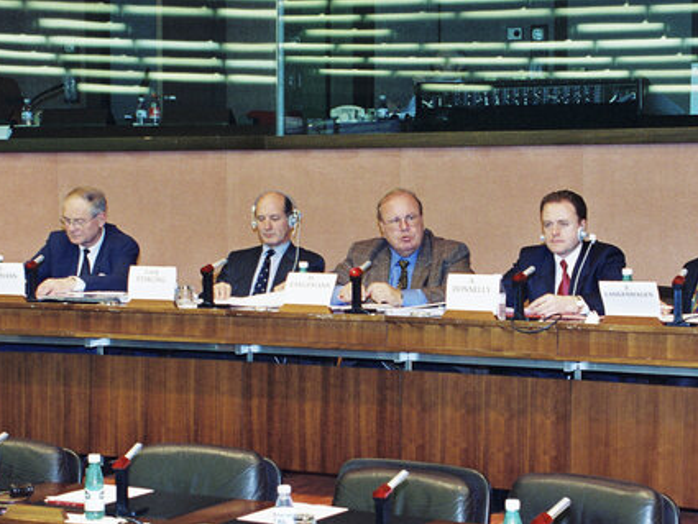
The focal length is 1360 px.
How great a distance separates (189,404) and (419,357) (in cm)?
89

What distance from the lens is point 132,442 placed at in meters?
4.87

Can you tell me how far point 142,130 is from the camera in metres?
7.55

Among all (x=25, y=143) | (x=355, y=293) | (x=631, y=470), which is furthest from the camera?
(x=25, y=143)

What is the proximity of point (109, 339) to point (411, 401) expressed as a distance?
1.23m

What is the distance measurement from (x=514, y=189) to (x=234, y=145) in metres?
1.61

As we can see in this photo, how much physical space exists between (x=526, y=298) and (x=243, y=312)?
982 mm

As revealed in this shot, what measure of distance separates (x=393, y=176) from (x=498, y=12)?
0.99m

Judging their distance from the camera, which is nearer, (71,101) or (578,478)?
(578,478)

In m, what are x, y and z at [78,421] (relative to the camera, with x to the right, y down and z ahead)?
(-1.00, 0.59, 5.02)

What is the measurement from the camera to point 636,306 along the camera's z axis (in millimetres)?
4200

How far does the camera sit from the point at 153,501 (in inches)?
135

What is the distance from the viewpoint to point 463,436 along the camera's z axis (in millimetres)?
4313

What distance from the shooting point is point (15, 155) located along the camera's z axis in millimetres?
7798

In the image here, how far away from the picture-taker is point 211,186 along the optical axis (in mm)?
7414

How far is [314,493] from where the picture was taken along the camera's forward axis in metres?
4.59

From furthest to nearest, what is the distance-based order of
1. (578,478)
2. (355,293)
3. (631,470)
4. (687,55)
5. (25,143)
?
(25,143), (687,55), (355,293), (631,470), (578,478)

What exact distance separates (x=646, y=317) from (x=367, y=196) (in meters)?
3.04

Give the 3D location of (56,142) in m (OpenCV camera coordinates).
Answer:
(-1.62, -0.66, 7.66)

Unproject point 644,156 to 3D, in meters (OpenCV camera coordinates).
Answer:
(1.38, -0.49, 6.32)

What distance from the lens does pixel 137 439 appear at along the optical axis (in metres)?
4.89

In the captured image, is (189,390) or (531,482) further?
(189,390)
